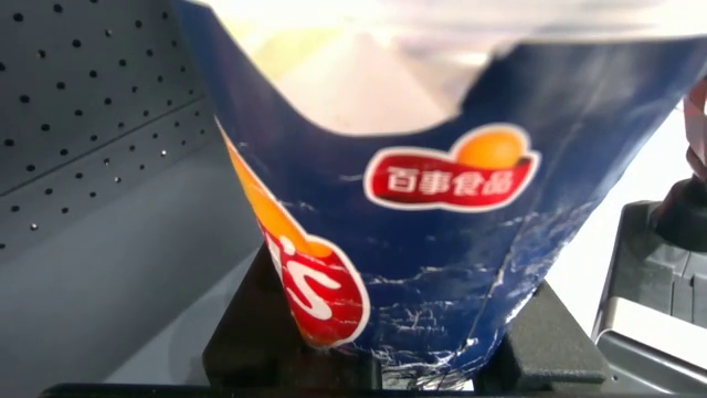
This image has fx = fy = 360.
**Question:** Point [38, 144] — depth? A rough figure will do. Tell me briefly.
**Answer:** About 0.28 meters from the camera.

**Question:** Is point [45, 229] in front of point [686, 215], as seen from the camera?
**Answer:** yep

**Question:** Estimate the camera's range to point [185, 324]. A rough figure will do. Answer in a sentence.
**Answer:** The camera is 0.26 meters from point [185, 324].

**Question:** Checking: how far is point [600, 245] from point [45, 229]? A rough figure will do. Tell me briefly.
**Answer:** Straight line: 0.59 meters.

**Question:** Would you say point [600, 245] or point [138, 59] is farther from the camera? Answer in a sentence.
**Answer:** Point [600, 245] sits farther back.

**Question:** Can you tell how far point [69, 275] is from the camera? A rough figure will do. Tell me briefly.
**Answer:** Close to 0.28 meters.

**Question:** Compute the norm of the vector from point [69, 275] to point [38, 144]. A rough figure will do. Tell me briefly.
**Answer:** Looks like 0.10 meters.

